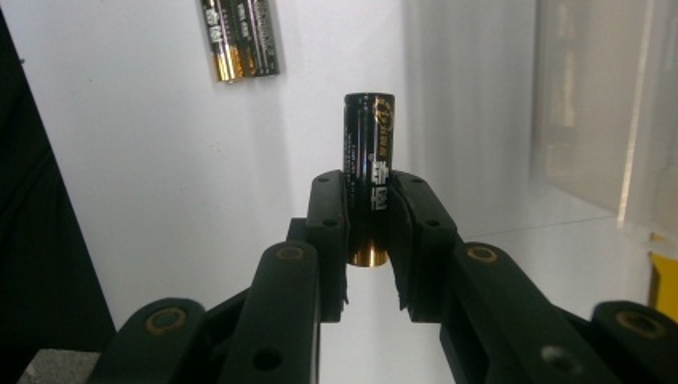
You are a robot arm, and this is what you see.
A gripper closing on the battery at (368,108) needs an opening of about 1.3cm.
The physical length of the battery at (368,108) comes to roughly 4.8cm.
